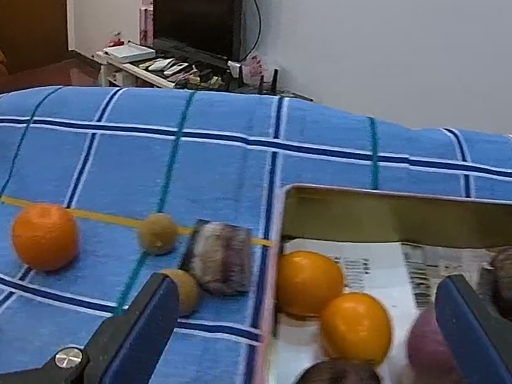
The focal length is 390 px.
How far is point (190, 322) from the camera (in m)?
0.194
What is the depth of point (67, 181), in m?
0.272
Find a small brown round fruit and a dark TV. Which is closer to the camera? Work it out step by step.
Small brown round fruit: pixel (159, 234), depth ≈ 23.2 cm
Dark TV: pixel (197, 0), depth ≈ 171.4 cm
Compare the depths: 23.2 < 171.4
Answer: small brown round fruit
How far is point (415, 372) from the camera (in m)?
0.159
